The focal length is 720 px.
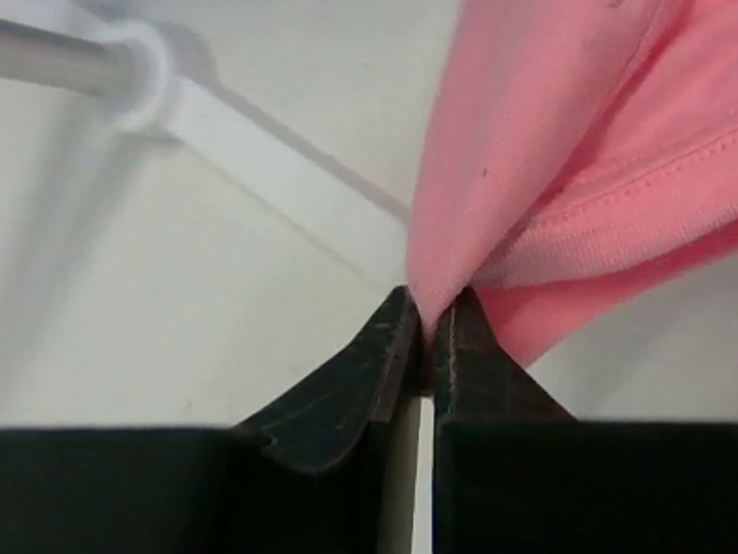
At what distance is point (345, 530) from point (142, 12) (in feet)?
1.228

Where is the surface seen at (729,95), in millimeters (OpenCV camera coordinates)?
(78, -39, 146)

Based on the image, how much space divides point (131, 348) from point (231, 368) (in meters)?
0.071

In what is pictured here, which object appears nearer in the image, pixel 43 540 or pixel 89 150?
pixel 43 540

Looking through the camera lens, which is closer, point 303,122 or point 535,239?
point 535,239

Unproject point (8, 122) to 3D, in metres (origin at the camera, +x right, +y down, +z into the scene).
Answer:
(-0.215, -0.093, 0.453)

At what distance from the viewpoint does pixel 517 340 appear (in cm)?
17.9

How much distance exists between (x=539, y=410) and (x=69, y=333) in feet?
1.328

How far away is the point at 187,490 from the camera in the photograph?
0.135 ft

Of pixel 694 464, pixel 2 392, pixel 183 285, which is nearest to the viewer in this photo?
pixel 694 464

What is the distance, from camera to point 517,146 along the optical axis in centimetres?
16.3

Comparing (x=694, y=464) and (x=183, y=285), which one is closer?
(x=694, y=464)

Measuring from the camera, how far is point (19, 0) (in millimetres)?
410

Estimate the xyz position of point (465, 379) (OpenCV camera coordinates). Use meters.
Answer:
(0.013, 0.013, 0.094)

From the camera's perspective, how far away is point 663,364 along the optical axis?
10.28 inches

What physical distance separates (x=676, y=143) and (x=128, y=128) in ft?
0.925

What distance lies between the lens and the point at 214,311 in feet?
1.242

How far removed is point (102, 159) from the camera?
412 millimetres

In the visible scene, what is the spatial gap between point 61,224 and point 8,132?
0.236 feet

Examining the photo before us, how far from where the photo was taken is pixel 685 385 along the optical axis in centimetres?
25.8

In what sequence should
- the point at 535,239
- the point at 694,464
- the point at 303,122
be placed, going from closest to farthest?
1. the point at 694,464
2. the point at 535,239
3. the point at 303,122

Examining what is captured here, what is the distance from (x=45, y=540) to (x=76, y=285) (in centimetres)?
42.7

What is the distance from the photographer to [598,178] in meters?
0.164
